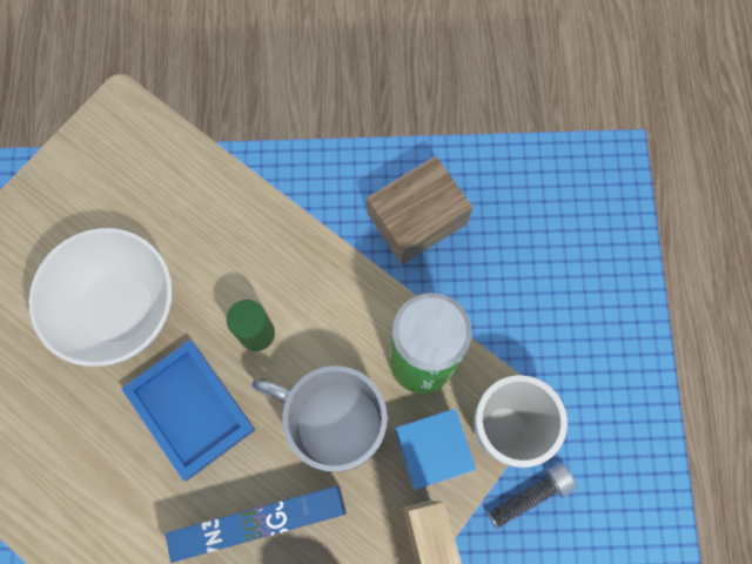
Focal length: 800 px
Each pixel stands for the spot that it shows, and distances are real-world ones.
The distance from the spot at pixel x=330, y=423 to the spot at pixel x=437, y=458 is 9.9 cm.
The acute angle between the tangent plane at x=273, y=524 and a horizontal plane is 0°.
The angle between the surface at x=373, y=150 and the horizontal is 0°.
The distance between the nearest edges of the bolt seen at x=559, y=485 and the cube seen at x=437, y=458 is 3.2 cm.
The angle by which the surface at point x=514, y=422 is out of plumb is 89°.
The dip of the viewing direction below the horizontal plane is 75°.
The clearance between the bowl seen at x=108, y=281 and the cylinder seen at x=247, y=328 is 4.9 cm.
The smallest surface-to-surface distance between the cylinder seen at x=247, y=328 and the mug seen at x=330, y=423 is 2.9 cm.
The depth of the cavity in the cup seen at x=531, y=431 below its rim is 7.8 cm.
